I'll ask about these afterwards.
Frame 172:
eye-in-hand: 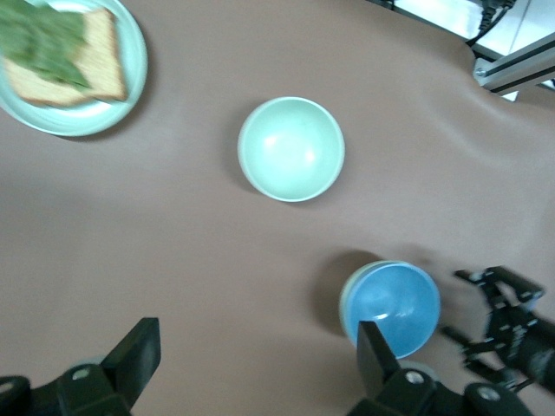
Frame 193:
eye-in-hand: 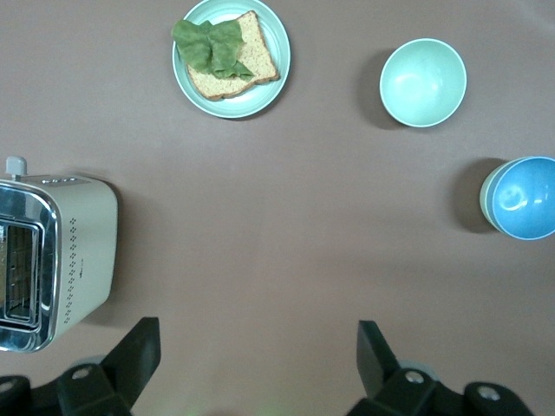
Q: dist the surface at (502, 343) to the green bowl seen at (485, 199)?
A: Taking depth into account, the surface at (502, 343) and the green bowl seen at (485, 199) are 11.8in apart.
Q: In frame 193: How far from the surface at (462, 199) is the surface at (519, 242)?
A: The distance of the surface at (519, 242) from the surface at (462, 199) is about 5.3in.
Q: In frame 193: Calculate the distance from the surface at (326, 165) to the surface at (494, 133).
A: A straight line from the surface at (326, 165) to the surface at (494, 133) would be 11.8in long.
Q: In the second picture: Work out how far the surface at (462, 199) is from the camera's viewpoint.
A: Looking through the camera, the surface at (462, 199) is about 23.8in away.
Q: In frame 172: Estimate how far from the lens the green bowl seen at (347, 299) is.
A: The scene depth at the green bowl seen at (347, 299) is 17.7in.
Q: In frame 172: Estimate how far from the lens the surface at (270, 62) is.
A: Seen from the camera, the surface at (270, 62) lies at a depth of 18.8in.
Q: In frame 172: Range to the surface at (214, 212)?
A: Looking through the camera, the surface at (214, 212) is about 19.1in away.
